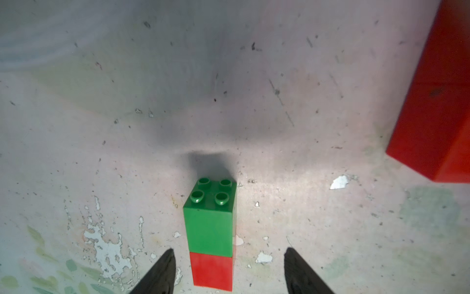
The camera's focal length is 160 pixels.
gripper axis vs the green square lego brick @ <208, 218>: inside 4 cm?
yep
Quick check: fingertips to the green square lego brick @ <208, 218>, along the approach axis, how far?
Close to 1.1 cm.
